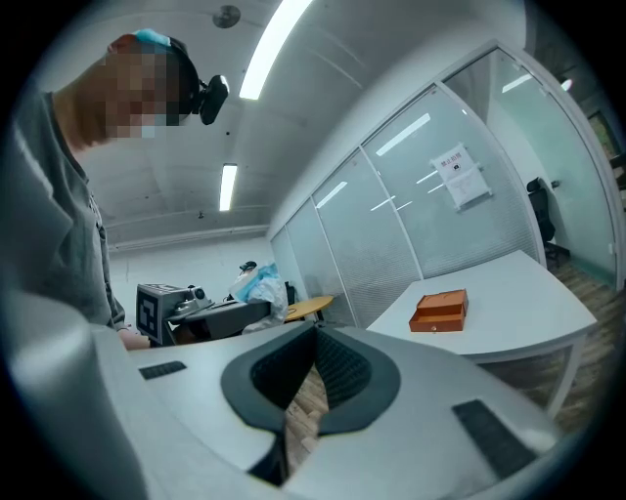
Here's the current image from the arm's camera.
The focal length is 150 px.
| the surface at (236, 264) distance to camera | 354.2 centimeters |
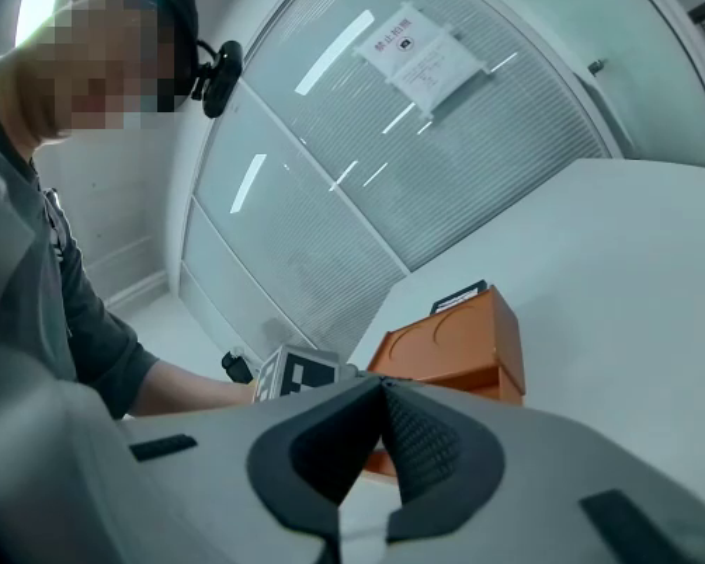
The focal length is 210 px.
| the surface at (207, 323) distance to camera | 280.0 centimeters |
